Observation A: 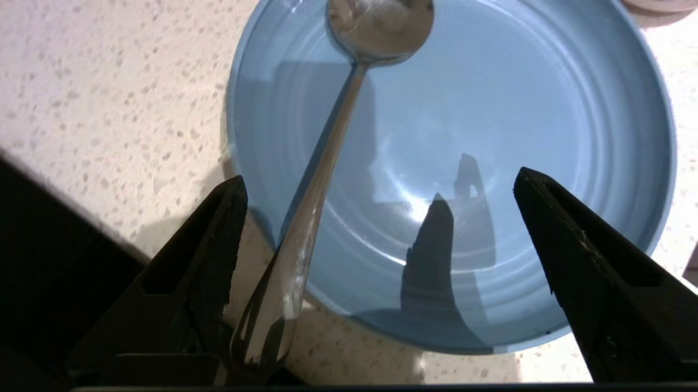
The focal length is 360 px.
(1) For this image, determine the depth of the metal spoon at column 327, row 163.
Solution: around 14.2 cm
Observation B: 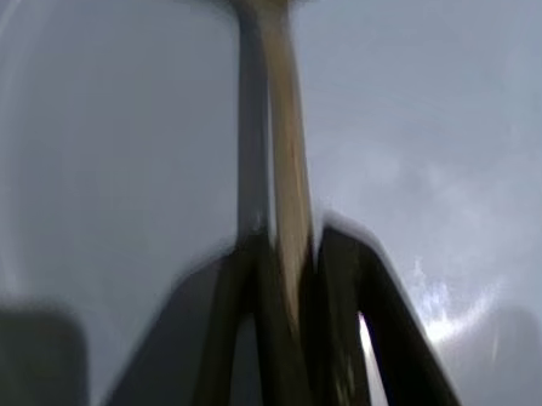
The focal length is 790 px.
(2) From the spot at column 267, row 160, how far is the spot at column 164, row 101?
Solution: around 2.0 cm
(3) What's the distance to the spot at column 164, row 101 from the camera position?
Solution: around 13.7 cm
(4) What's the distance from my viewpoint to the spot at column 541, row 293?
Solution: around 13.8 cm
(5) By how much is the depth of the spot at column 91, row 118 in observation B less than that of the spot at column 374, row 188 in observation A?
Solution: 2.4 cm
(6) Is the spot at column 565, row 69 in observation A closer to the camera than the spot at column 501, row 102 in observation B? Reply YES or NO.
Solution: NO
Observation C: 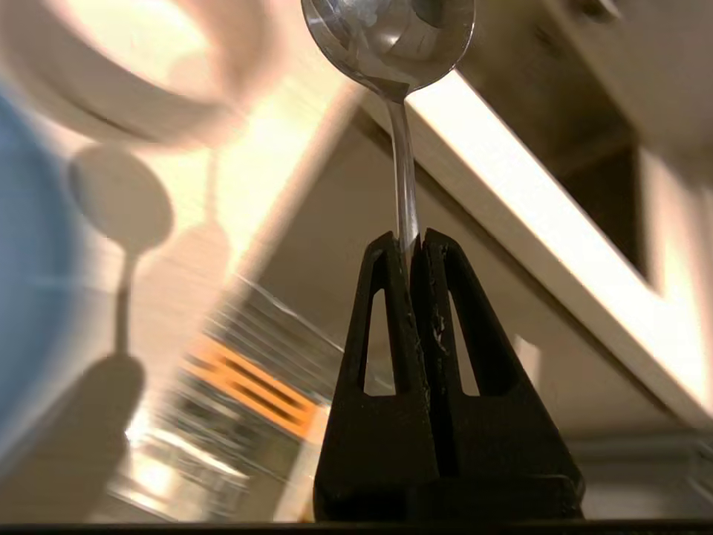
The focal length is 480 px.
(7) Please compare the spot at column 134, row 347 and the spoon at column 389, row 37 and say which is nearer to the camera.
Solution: the spoon at column 389, row 37
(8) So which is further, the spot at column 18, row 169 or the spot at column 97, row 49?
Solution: the spot at column 97, row 49
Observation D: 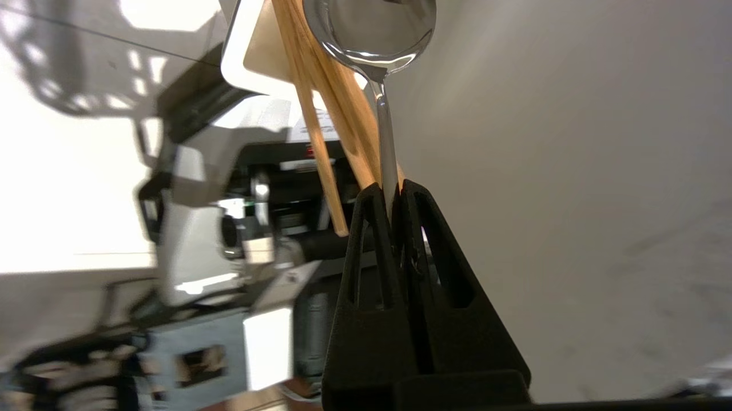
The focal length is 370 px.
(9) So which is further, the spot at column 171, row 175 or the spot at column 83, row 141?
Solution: the spot at column 83, row 141
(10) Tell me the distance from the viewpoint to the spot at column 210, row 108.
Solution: around 57.0 cm
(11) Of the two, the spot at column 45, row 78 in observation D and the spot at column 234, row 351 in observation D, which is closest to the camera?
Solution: the spot at column 234, row 351 in observation D
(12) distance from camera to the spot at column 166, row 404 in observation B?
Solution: around 12.5 cm
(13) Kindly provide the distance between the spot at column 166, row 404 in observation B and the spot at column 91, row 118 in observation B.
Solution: around 5.0 cm
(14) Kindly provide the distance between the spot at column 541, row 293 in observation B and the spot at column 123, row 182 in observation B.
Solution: around 7.5 cm
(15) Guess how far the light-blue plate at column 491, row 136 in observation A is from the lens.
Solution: around 16.7 cm
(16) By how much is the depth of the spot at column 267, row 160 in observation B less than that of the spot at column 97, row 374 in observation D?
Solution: 22.7 cm
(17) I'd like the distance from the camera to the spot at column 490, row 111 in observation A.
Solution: around 16.9 cm
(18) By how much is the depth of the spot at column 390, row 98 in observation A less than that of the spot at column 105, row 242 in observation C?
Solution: 6.4 cm
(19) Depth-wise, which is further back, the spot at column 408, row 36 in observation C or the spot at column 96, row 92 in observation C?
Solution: the spot at column 96, row 92 in observation C
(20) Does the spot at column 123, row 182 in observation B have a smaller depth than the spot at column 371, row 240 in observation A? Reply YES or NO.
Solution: YES
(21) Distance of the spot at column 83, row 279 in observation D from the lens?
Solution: around 98.2 cm
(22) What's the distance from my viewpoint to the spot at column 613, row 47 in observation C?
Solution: around 87.7 cm
